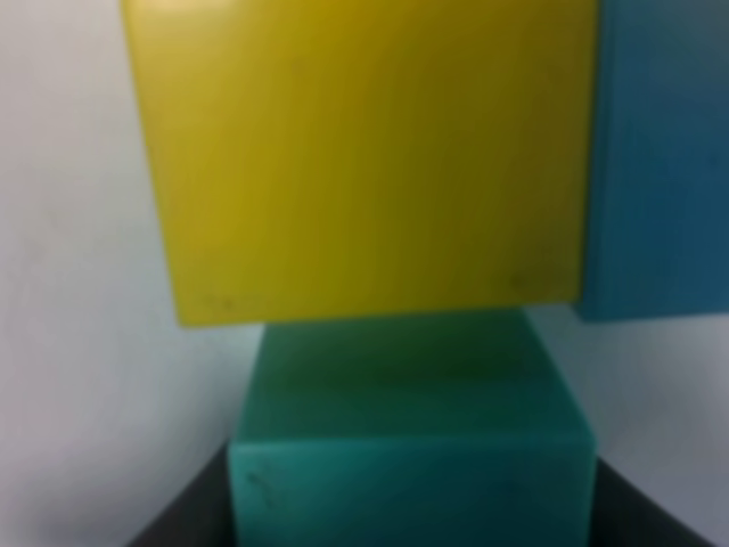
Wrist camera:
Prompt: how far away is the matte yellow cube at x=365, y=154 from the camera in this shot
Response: 0.073 meters.

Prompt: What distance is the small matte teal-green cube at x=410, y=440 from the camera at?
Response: 0.086 meters.

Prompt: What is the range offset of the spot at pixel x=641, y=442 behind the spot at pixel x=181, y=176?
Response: 0.029 meters.

